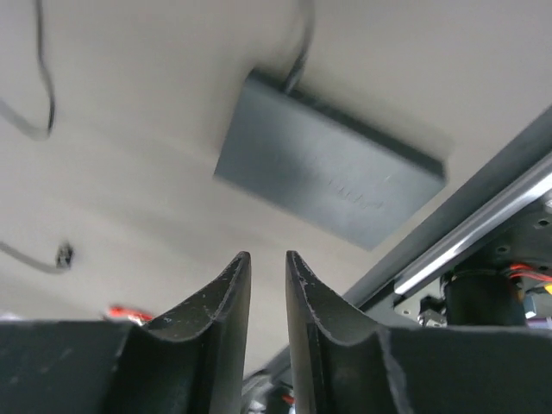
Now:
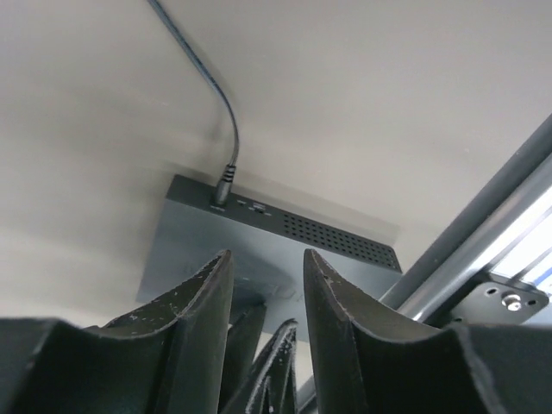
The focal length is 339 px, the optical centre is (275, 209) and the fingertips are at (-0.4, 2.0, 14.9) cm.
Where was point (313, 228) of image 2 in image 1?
[369, 130]
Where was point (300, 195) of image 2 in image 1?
[361, 96]
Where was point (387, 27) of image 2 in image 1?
out of view
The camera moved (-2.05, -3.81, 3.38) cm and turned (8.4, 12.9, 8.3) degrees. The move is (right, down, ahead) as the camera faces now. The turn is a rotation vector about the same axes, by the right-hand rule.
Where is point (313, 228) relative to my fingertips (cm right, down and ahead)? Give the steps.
Same point in image 1: (369, 130)
Lens distortion: small
Without the rotation = (369, 130) rotated by (-8.4, -12.9, -8.3) degrees = (281, 176)
Parallax in y = 176 - 228 = -52 px
Pixels from centre = 176 - 209 = -33 px
Depth = (focal length * move down - pixels from centre * move ahead) / parallax = (339 * (-3.81) - (-33) * 3.38) / (-52) = (-1291.59 - (-111.54)) / (-52) = -1180.05 / (-52) = 22.7 cm
Right of the camera = (x - centre x) * depth / focal length = (313 - 275) * 22.7 / 339 = 2.5 cm
Down from the camera = (y - centre y) * depth / focal length = (228 - 209) * 22.7 / 339 = 1.3 cm
Offset = (right, down, depth) - fingertips = (2.5, 1.3, 22.7) - (-0.4, 2.0, 14.9) = (2.9, -0.7, 7.8) cm
Between the fingers? no
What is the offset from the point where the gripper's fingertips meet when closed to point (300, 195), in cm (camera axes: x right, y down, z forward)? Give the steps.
Same point in image 1: (361, 96)
Lens distortion: small
Without the rotation = (361, 96) rotated by (-8.4, -12.9, -8.3) degrees = (269, 146)
Parallax in y = 146 - 195 = -49 px
Pixels from centre = 146 - 209 = -63 px
Depth = (focal length * move down - pixels from centre * move ahead) / parallax = (339 * (-3.81) - (-63) * 3.38) / (-49) = (-1291.59 - (-212.94)) / (-49) = -1078.65 / (-49) = 22.0 cm
Right of the camera = (x - centre x) * depth / focal length = (300 - 275) * 22.0 / 339 = 1.6 cm
Down from the camera = (y - centre y) * depth / focal length = (195 - 209) * 22.0 / 339 = -0.9 cm
Offset = (right, down, depth) - fingertips = (1.6, -0.9, 22.0) - (-0.4, 2.0, 14.9) = (2.0, -2.9, 7.1) cm
Between the fingers? no
